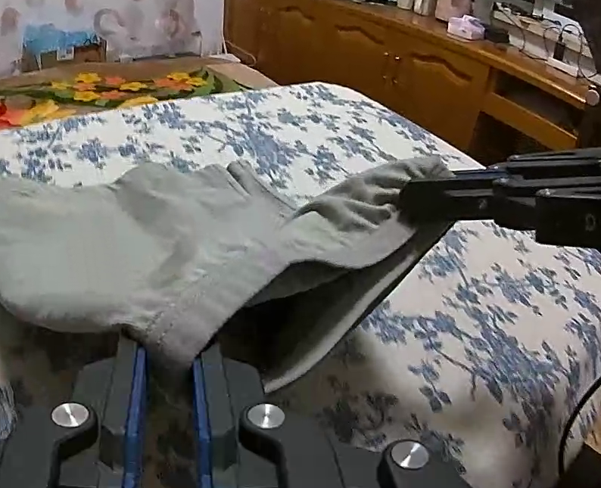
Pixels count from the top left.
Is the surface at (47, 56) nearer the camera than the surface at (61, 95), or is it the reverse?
The surface at (61, 95)
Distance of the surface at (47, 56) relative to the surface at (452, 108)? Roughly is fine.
1541 mm
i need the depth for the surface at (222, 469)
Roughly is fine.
70 mm
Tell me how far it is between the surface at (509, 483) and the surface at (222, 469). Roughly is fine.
209 mm
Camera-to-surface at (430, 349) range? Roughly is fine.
278 mm
